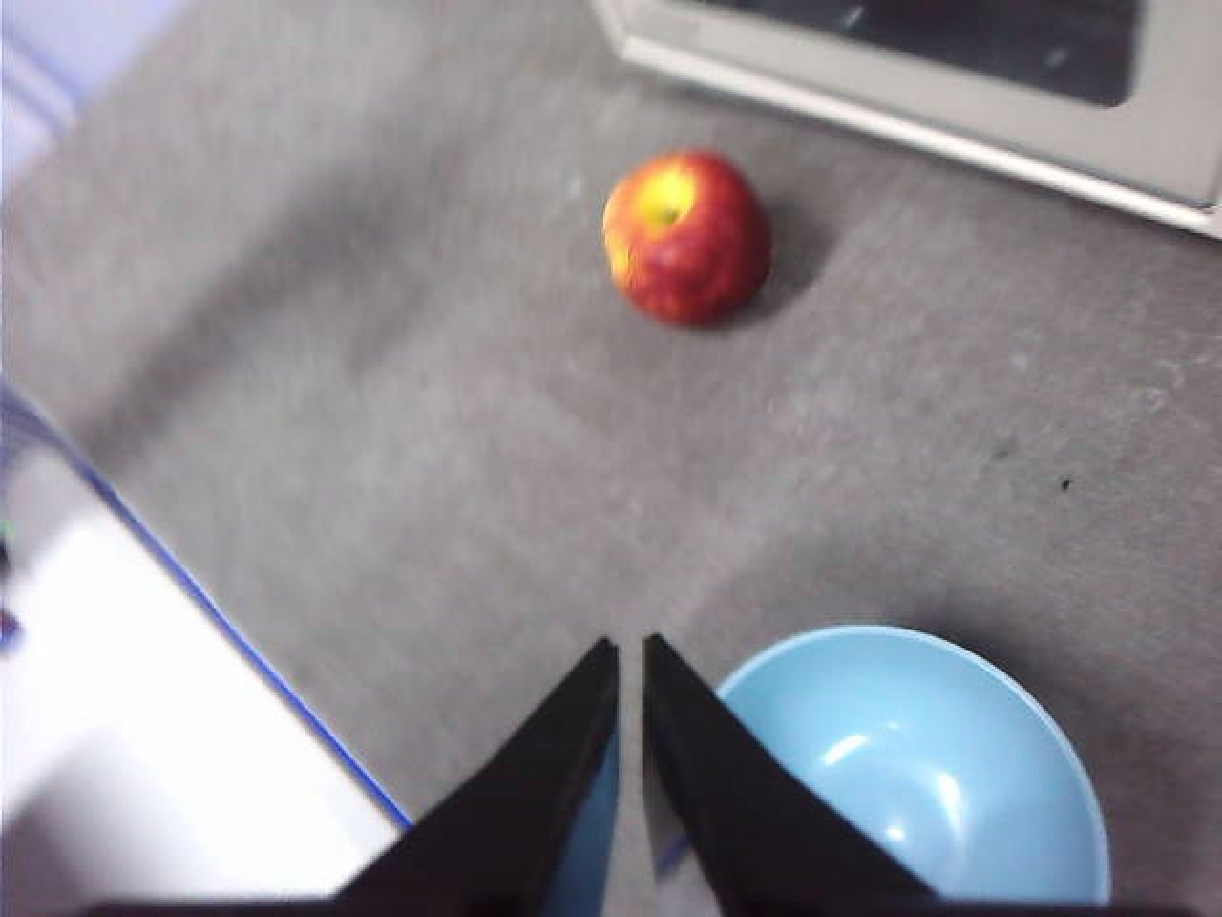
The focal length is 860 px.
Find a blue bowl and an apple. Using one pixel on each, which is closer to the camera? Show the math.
Blue bowl: at (913, 736), depth ≈ 29.7 cm
Apple: at (684, 224), depth ≈ 35.4 cm
Compare the depths: 29.7 < 35.4
Closer: blue bowl
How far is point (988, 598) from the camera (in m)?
0.313
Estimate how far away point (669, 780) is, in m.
0.092
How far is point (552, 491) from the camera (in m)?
0.394
